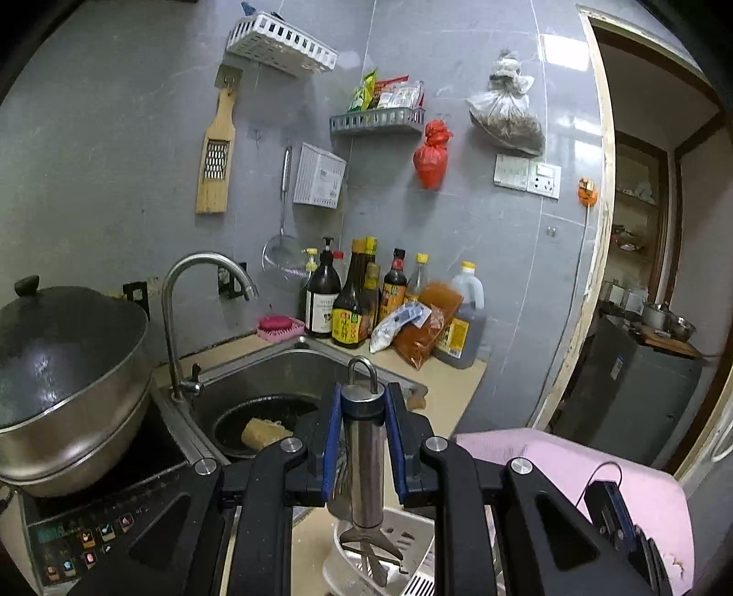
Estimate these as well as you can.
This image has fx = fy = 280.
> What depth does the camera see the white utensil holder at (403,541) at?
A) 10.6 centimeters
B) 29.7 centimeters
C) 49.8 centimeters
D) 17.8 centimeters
D
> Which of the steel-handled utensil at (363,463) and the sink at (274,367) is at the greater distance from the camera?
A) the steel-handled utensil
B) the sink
B
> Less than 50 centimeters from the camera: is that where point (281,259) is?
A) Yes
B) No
B
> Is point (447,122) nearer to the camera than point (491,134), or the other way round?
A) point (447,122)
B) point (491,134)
B
